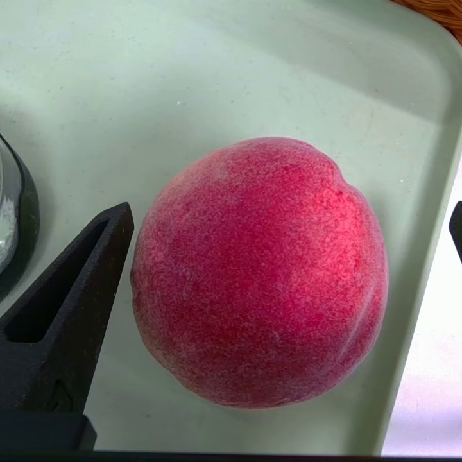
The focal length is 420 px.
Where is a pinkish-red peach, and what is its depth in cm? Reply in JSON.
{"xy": [260, 268], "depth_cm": 8.5}
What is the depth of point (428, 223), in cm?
16.9
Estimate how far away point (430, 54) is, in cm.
19.0
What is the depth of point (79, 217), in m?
0.15
